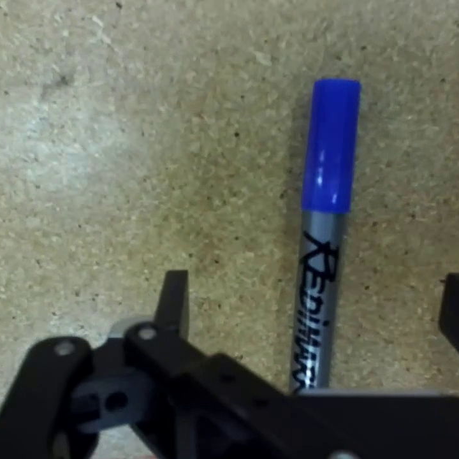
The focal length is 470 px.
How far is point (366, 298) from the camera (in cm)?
16.8
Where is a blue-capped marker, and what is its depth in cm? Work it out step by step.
Pixel: (336, 93)
Endpoints: (301, 234), (342, 238)
Size in the image = sqrt((342 - 301)**2 + (238 - 234)**2) = 41 px
Real size ~ 1.3 cm
Distance from the camera = focal length * real size / size in the image = 470 * 1.3 / 41 = 14.9 cm
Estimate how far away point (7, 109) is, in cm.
16.2
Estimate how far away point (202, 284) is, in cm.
17.0
